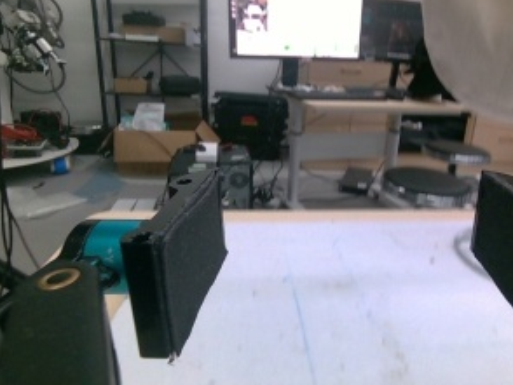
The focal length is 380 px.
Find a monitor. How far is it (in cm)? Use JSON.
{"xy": [295, 9], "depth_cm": 163.7}
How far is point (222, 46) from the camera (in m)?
2.897
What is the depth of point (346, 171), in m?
2.672
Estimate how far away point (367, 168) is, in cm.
276.6
